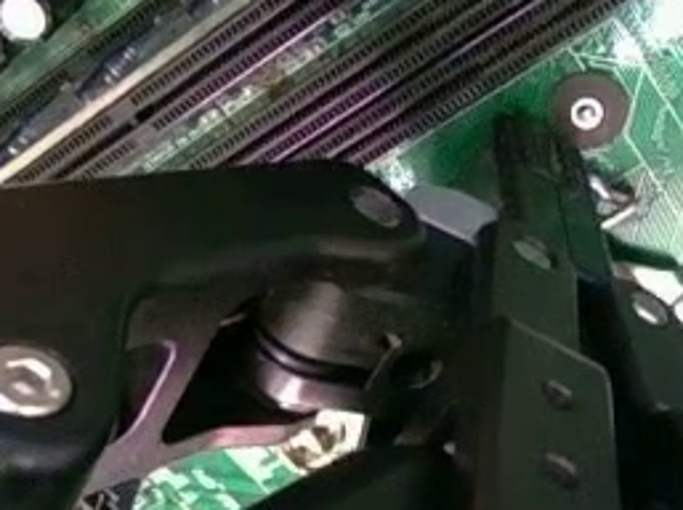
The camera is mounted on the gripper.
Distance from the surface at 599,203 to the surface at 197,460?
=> 8.5 cm
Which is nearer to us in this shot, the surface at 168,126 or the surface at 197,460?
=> the surface at 168,126
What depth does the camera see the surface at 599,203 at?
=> 15.6 cm
